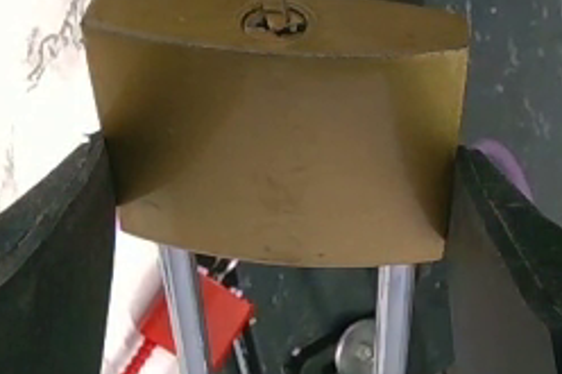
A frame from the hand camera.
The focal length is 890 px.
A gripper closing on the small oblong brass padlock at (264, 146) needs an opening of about 5.5 cm.
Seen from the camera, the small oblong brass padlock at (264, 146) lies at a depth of 13.3 cm.
